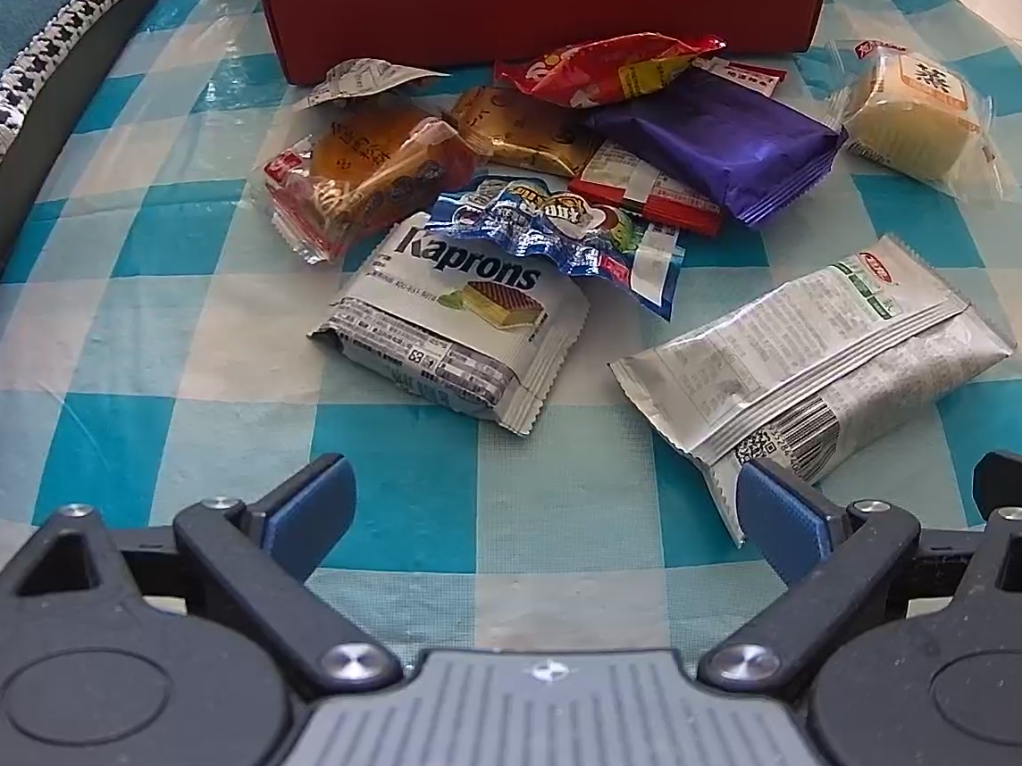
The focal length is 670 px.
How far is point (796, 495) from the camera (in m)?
0.11
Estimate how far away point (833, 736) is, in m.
0.05
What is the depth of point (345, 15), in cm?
28.9
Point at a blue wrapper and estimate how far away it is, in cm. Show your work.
Location: (524, 216)
Edges: (451, 192), (677, 276)
Apparent span = √((677 - 451)² + (276 - 192)²) = 241 px
Real span ≈ 8.6 cm
Depth = focal length × real span / apparent span = 670 × 8.6 / 241 = 23.9 cm
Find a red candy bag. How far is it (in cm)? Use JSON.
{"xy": [589, 75], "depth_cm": 26.5}
